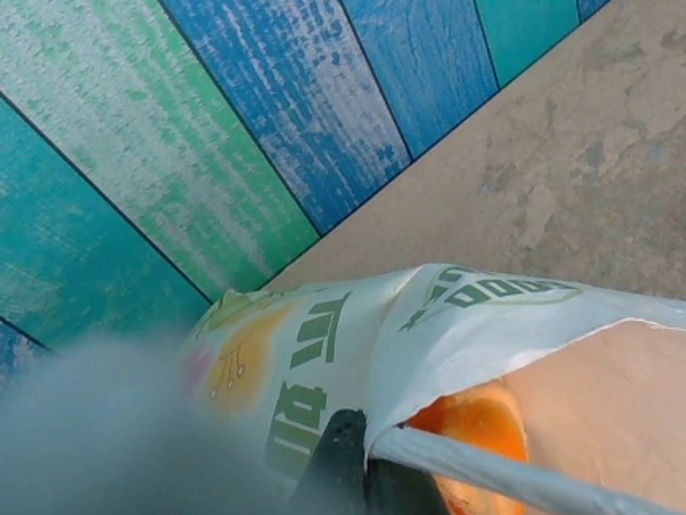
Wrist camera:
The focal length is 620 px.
pixel (325, 261) z-depth: 45 centimeters.
distance from pixel (249, 30) to pixel (325, 261): 17 centimeters.
pixel (249, 30) distance from viewpoint: 37 centimeters.
pixel (513, 110) z distance from camera: 46 centimeters.
depth to pixel (569, 186): 40 centimeters.
pixel (280, 115) depth value: 41 centimeters.
sensor-to-pixel (567, 263) distance: 37 centimeters.
